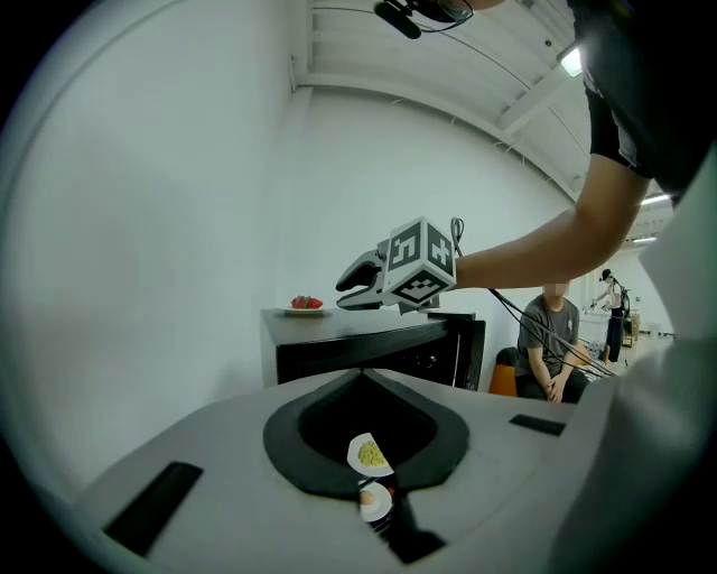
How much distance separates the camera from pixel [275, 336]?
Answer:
Close to 16.5 centimetres.
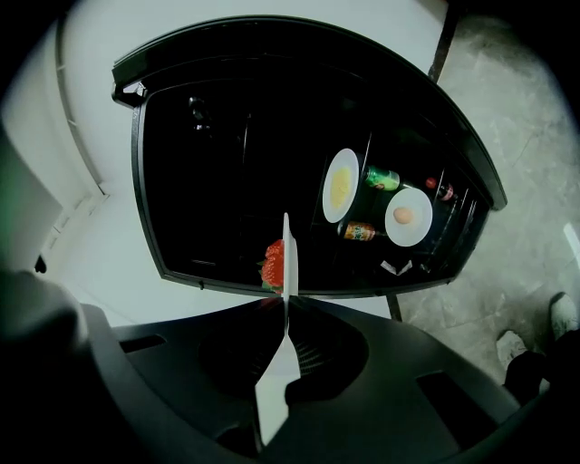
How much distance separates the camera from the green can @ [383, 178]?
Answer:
Close to 32.2 centimetres.
